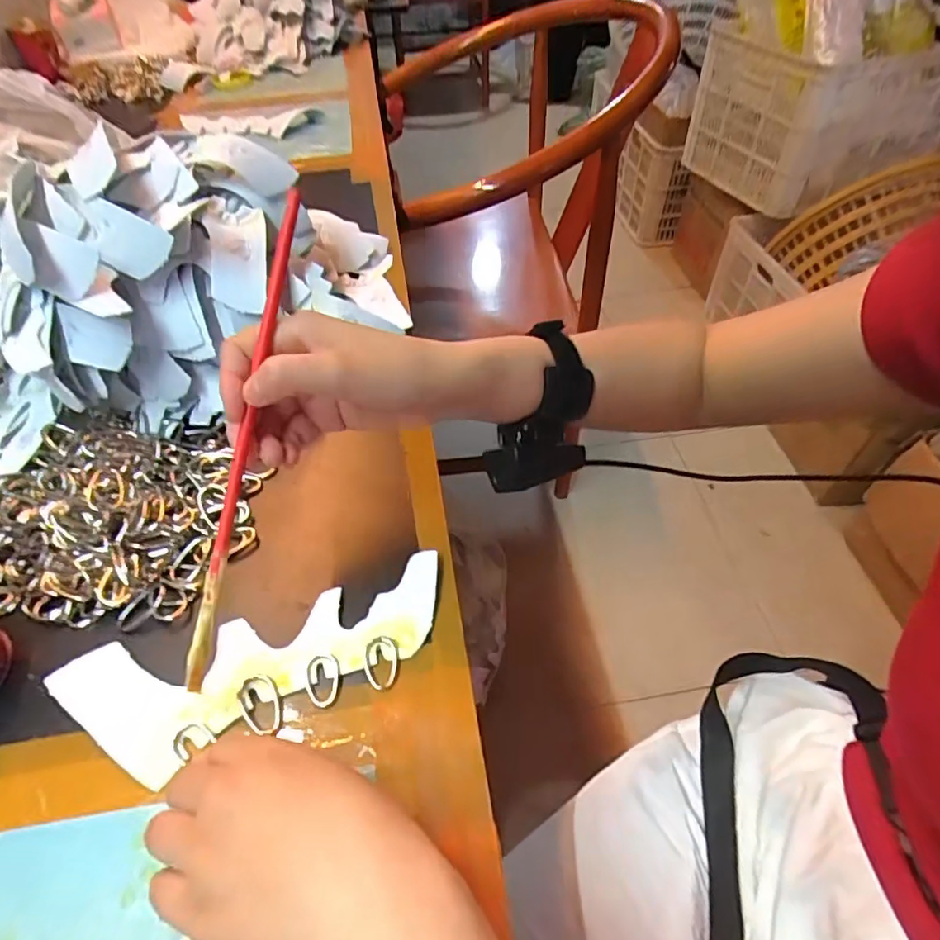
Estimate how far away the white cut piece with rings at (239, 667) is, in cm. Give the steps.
Edge pixels: (49, 694), (437, 558)
Real size parallel to the image plane ≈ 23.2 cm
Size in the image = √((437 − 49)² + (694 − 558)²) = 411 px
Focal length ≈ 570 px
Distance from the camera = focal length × real size / size in the image = 570 × 23.2 / 411 = 32.2 cm
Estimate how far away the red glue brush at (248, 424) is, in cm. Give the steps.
Edge pixels: (292, 188), (191, 692)
Real size parallel to the image plane ≈ 25.3 cm
Size in the image = √((292 − 191)² + (692 − 188)²) = 514 px
Distance from the camera = focal length × real size / size in the image = 570 × 25.3 / 514 = 28.1 cm
